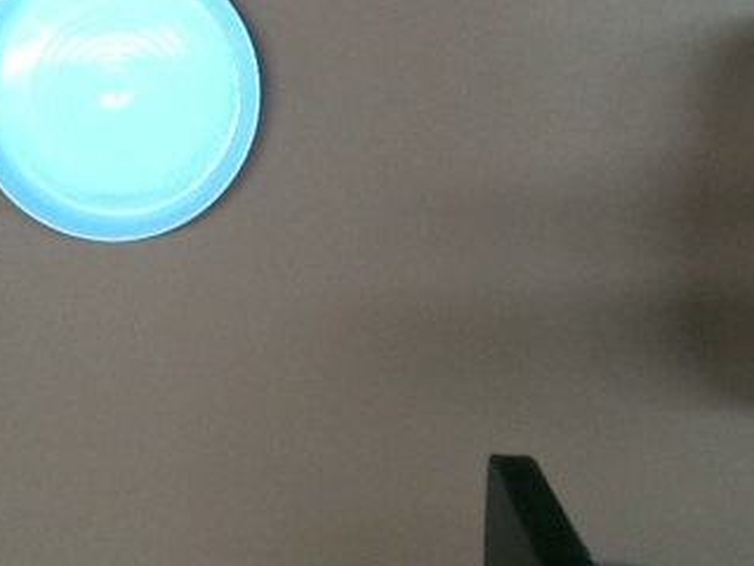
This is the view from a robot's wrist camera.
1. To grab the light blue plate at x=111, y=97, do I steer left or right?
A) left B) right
A) left
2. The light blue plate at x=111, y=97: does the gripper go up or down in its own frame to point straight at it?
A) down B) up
B) up
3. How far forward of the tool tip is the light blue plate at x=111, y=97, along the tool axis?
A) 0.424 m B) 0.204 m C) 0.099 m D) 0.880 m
A) 0.424 m
